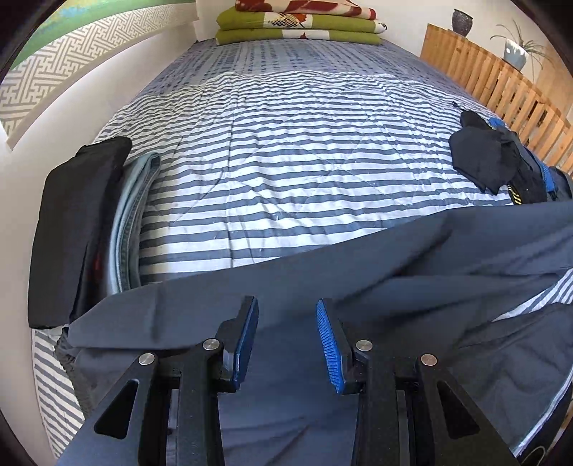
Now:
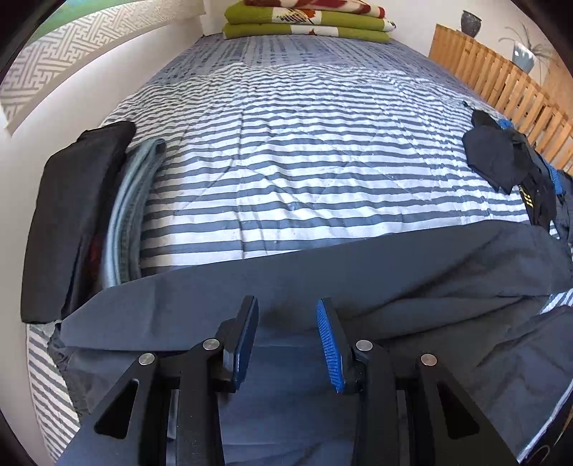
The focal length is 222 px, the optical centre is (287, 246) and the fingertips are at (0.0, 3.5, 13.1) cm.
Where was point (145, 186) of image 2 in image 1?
[142, 199]
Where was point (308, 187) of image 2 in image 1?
[292, 197]
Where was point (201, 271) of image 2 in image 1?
[201, 277]
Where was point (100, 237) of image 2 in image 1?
[103, 248]
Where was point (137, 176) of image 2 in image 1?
[134, 190]
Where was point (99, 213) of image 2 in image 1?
[100, 225]
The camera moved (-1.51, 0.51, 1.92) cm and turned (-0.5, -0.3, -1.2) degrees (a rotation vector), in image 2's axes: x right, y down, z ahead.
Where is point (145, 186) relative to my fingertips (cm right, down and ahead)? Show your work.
Same point in image 1: (142, 199)
Lens distortion: too large to triangulate
Depth ≈ 21.2 cm
Right of the camera ≈ -16.4 cm
Down from the camera ≈ -7.0 cm
Offset = (right, down, depth) − fingertips = (-16.4, -7.0, 21.2) − (0.0, 3.5, 13.1) = (-16.4, -10.5, 8.1) cm
Between the fingers? no
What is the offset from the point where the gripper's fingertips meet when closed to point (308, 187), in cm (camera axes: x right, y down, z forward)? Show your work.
Same point in image 1: (292, 197)
Lens distortion: small
With the camera's turn undone = (292, 197) rotated by (0.5, 0.3, 1.2) degrees = (294, 195)
Shift in x = 294 − 308 = -14 px
Pixels from centre = 294 − 287 = 7 px
Depth = (focal length × move right − pixels from centre × move ahead) / shift = (222 × (-1.51) − 7 × 1.92) / (-14) = (-335.22 − 13.44) / (-14) = -348.66 / (-14) = 24.9 cm
Right of the camera ≈ 2.4 cm
Down from the camera ≈ -6.8 cm
Offset = (right, down, depth) − fingertips = (2.4, -6.8, 24.9) − (0.0, 3.5, 13.1) = (2.4, -10.3, 11.8) cm
Between the fingers? no
